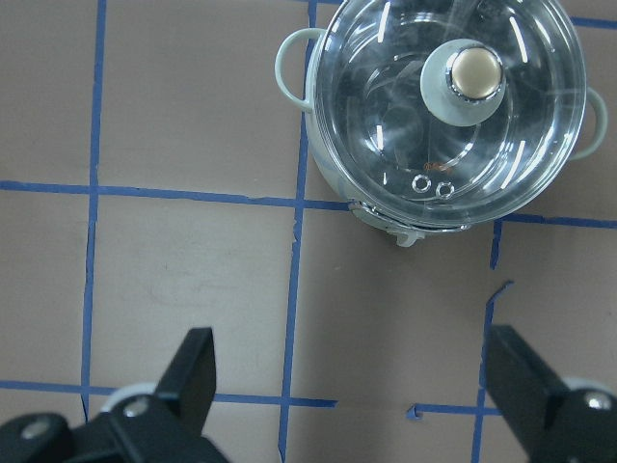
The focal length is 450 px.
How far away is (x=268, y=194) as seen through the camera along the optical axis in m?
0.53

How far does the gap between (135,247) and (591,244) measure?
1.792 ft

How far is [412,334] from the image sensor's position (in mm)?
532

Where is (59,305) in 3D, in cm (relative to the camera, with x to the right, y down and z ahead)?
(-29.1, 8.3, 51.6)

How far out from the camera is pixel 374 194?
0.38 meters

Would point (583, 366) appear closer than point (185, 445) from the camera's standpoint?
No

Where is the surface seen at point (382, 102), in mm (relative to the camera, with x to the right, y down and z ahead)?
(61, -112, 384)

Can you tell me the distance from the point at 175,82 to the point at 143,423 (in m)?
0.49

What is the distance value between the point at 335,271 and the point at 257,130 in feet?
0.62

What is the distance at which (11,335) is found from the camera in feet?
1.68

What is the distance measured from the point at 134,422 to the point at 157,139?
0.47 m

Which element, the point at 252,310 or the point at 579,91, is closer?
the point at 579,91

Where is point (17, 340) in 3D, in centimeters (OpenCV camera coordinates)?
(-33.8, 12.4, 51.3)

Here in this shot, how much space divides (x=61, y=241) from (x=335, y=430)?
38.7 cm

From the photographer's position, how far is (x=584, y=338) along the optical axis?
54.1cm

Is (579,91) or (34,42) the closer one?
(579,91)

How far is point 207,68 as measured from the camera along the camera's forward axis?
20.60 inches

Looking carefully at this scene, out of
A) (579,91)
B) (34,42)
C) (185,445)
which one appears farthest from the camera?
(34,42)

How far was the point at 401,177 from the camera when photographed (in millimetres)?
383

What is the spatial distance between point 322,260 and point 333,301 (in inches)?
1.95

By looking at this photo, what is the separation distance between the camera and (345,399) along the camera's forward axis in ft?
1.73

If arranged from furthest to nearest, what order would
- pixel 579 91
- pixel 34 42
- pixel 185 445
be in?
1. pixel 34 42
2. pixel 579 91
3. pixel 185 445

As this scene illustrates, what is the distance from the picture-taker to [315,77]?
36.8 centimetres
